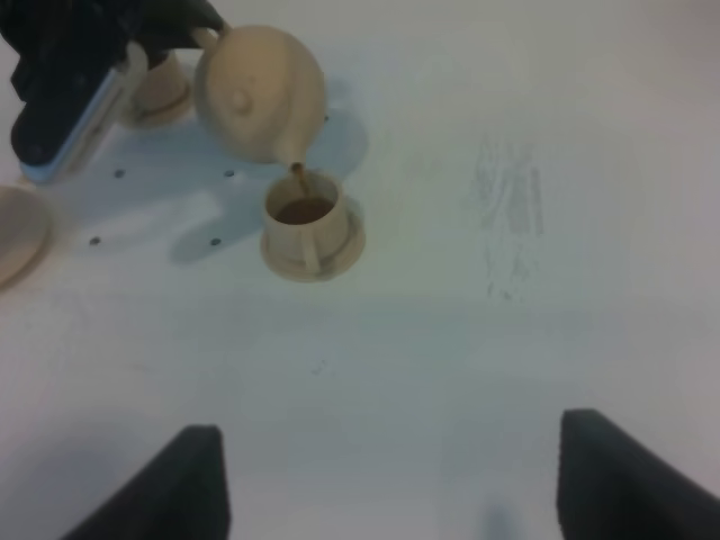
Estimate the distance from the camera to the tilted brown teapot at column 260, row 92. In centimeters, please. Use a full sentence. From where the picture was taken, the tilted brown teapot at column 260, row 92 is about 36.1 centimeters away.
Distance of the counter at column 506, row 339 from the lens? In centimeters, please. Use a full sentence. The camera sees the counter at column 506, row 339 at a depth of 40.3 centimeters.
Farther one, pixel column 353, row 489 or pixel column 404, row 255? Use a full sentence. Of pixel column 353, row 489 and pixel column 404, row 255, the one sitting further away is pixel column 404, row 255.
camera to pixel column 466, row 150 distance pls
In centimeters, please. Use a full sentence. Relative to the camera, pixel column 466, row 150 sits at a depth of 51.1 centimeters.
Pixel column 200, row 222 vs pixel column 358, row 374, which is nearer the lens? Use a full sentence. From the camera's viewpoint, the closer of pixel column 200, row 222 and pixel column 358, row 374 is pixel column 358, row 374.
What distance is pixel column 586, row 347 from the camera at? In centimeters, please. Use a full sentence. The camera sees pixel column 586, row 347 at a depth of 39.5 centimeters.
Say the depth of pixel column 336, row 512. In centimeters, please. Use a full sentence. Pixel column 336, row 512 sits 34.7 centimeters from the camera.
